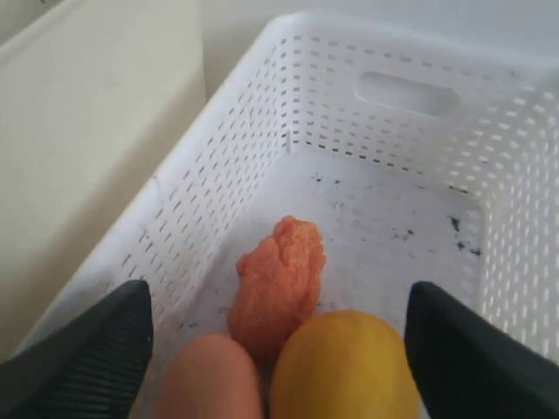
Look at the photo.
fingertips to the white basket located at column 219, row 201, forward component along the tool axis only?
Around 8.7 cm forward.
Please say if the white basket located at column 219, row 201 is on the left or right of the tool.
It's left for the white basket located at column 219, row 201.
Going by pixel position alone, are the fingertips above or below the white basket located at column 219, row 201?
In the photo, the fingertips are below the white basket located at column 219, row 201.
